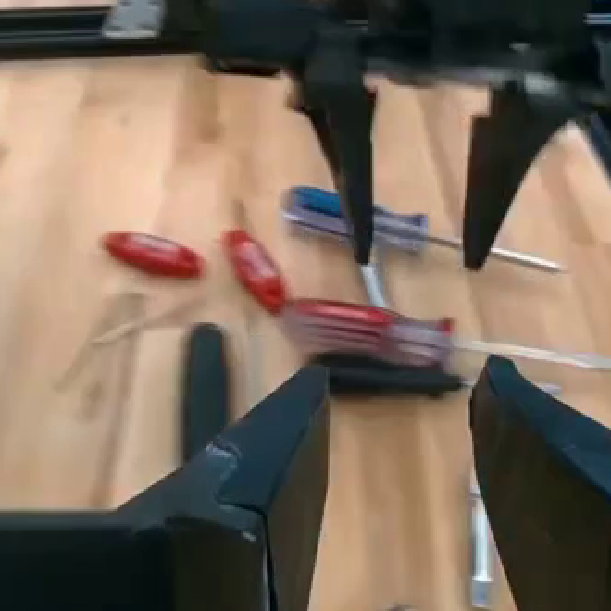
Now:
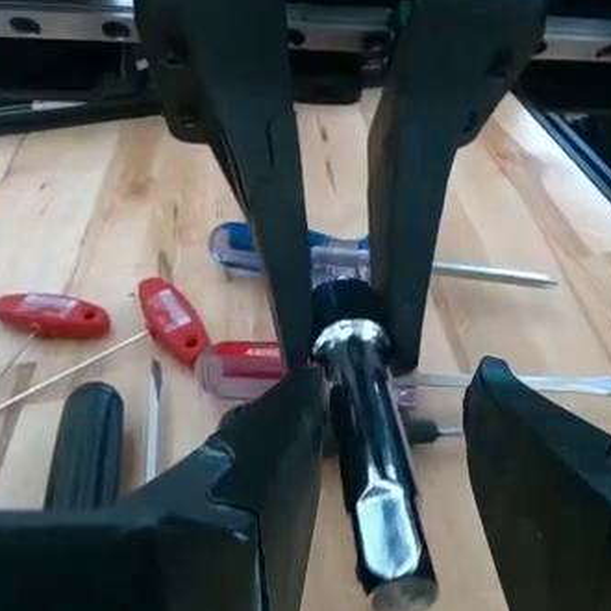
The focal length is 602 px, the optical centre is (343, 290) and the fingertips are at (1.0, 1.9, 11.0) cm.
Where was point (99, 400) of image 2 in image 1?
[209, 338]
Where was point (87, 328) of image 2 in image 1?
[188, 270]
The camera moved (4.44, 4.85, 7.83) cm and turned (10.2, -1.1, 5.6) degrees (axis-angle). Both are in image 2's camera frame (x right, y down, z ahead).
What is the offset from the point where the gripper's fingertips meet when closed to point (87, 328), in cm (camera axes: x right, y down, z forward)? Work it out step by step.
Match in image 1: (188, 270)
Lens distortion: small
With the camera's turn undone = (188, 270) rotated by (-10.2, 1.1, -5.6) degrees = (203, 392)
Disparity in x = 203 - 87 = 116 px
Pixels from centre = 203 - 343 = -140 px
Depth = (focal length * move right - pixels from centre * move ahead) / disparity = (602 * 4.44 - (-140) * 7.83) / 116 = (2672.88 - (-1096.2)) / 116 = 3769.08 / 116 = 32.5 cm
Right of the camera = (x - centre x) * depth / focal length = (87 - 343) * 32.5 / 602 = -13.8 cm
Down from the camera = (y - centre y) * depth / focal length = (328 - 290) * 32.5 / 602 = 2.1 cm
From the fingertips = (right, down, depth) - fingertips = (-13.8, 2.1, 32.5) - (1.0, 1.9, 11.0) = (-14.8, 0.2, 21.5) cm
Between the fingers? no
